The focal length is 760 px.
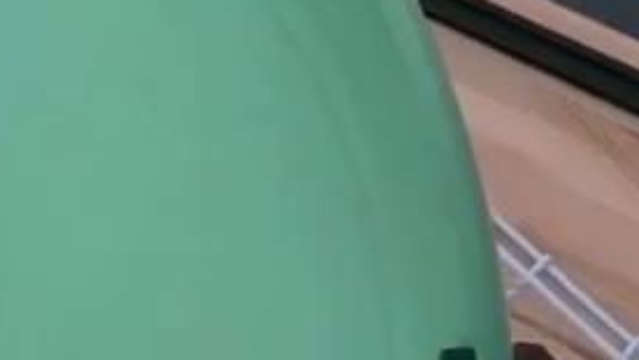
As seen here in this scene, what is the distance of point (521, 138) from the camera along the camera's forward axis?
0.460m

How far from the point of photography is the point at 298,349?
0.490ft

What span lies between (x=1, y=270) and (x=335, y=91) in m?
0.115

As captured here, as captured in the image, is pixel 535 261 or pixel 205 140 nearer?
pixel 205 140

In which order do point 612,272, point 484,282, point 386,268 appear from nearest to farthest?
1. point 484,282
2. point 386,268
3. point 612,272

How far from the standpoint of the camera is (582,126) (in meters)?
0.453

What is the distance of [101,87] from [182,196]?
3.0cm

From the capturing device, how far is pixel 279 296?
15.2cm

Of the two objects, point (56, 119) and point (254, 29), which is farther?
point (56, 119)

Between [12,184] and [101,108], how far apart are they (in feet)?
0.127

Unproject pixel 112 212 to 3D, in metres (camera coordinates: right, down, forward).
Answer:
(-0.046, 0.008, 0.179)

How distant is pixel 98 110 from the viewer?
6.87 inches

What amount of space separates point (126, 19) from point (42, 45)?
0.027m

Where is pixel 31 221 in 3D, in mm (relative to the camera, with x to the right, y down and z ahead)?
(-70, 11, 194)

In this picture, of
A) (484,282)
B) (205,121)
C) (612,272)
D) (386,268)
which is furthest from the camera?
(612,272)

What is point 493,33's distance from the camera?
478 millimetres

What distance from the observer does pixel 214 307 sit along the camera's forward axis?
6.47 inches

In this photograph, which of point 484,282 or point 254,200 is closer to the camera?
point 484,282

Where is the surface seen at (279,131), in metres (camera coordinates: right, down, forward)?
(-0.007, -0.009, 0.147)

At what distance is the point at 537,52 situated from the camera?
46.8cm

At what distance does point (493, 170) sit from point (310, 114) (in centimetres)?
33.7

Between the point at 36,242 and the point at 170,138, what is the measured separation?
0.180 ft

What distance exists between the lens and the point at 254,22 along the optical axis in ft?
0.477
